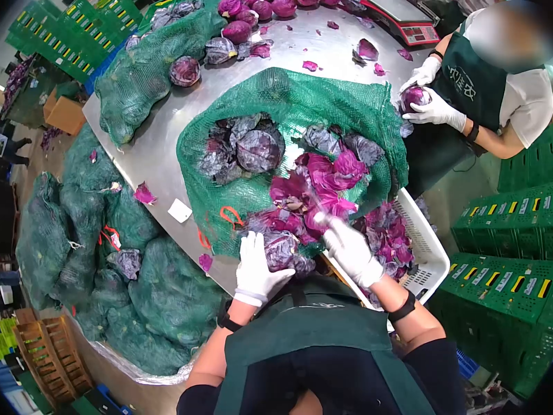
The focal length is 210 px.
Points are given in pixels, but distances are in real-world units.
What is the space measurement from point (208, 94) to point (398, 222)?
0.933 m

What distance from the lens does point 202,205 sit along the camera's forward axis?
0.490 meters

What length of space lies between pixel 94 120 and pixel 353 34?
1.203 metres

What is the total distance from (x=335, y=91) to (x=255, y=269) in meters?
0.485

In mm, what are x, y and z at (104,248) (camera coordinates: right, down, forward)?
(-834, 207, 770)

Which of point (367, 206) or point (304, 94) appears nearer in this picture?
point (304, 94)

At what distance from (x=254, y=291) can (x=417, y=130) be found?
0.672 m

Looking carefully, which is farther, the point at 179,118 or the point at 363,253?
the point at 179,118

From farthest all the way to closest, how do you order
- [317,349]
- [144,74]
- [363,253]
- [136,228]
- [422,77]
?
[136,228] > [144,74] > [422,77] > [363,253] > [317,349]

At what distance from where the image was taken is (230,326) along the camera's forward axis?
35.9 cm

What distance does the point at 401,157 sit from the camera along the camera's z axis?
18.76 inches

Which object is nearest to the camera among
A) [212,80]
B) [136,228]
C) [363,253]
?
[363,253]

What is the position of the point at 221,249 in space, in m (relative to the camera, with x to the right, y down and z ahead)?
(-0.132, 0.102, 0.498)

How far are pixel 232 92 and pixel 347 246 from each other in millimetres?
455

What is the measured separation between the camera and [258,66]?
2.024ft

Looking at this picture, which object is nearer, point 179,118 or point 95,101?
point 179,118

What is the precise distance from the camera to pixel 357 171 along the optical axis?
1.679ft

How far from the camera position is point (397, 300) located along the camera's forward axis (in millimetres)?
317

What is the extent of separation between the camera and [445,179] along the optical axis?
3.948ft

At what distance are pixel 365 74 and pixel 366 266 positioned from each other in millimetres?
623

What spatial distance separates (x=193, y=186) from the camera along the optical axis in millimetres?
472

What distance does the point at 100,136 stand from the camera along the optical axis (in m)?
0.635

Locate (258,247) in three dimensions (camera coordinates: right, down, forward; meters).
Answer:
(-0.039, 0.085, 0.444)
